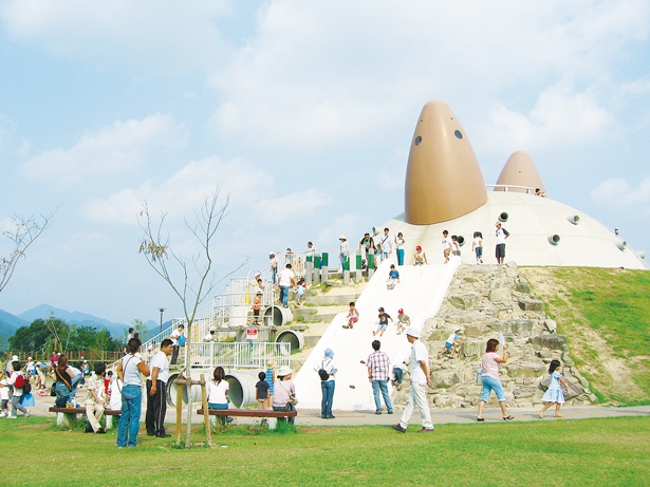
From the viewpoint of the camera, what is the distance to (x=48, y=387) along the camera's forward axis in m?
27.3

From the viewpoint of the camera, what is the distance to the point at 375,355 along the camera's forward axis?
13.9 m

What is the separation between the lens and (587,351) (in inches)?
708

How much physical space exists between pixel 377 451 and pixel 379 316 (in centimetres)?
1060

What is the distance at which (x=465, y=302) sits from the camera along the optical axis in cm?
2044

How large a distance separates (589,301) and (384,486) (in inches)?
666

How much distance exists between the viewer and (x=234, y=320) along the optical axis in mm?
23266

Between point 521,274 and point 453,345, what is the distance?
678 centimetres

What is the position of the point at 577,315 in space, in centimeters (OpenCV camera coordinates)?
(755, 215, 2017)

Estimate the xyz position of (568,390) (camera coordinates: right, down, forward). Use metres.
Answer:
(5.68, 3.43, 15.77)

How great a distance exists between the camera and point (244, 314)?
925 inches

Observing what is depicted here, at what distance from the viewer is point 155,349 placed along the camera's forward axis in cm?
2450

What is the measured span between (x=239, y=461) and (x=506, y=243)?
23.3 metres

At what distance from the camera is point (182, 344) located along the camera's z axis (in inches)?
853

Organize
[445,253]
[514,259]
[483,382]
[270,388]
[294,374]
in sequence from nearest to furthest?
[483,382], [270,388], [294,374], [445,253], [514,259]

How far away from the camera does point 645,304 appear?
21.4m

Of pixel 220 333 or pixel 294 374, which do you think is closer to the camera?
pixel 294 374

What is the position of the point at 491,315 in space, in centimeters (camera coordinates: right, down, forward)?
(482, 207, 1948)

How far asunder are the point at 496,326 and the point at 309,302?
304 inches

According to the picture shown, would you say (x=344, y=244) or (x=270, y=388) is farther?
(x=344, y=244)

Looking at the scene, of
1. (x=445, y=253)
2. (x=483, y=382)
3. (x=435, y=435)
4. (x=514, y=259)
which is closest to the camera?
(x=435, y=435)

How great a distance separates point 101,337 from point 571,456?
68741 mm

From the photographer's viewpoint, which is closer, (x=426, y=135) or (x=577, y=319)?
(x=577, y=319)
